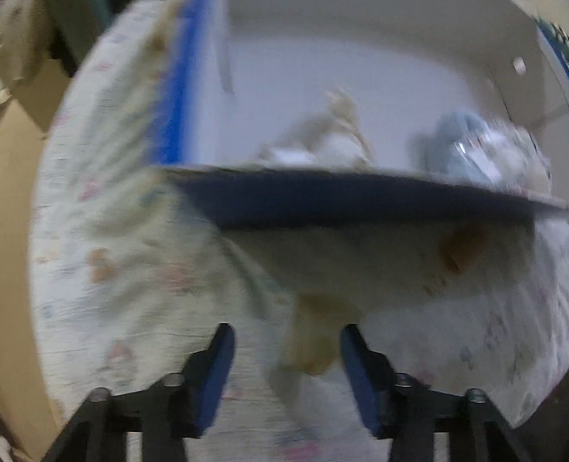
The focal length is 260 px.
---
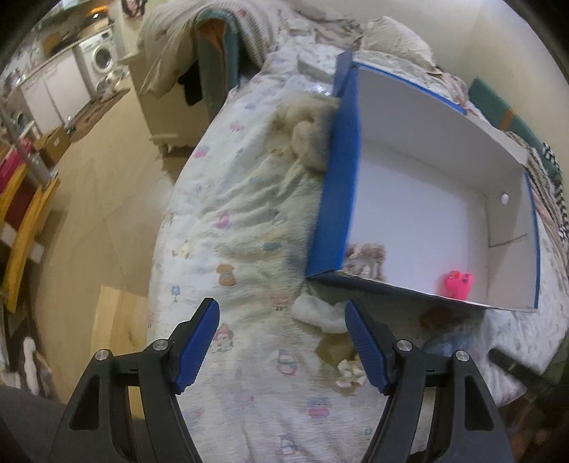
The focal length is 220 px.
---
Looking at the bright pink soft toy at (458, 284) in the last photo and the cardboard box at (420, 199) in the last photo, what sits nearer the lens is the bright pink soft toy.
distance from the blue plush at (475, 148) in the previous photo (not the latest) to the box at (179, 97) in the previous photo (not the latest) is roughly 7.5 in
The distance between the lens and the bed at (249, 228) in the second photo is 10.2 in.
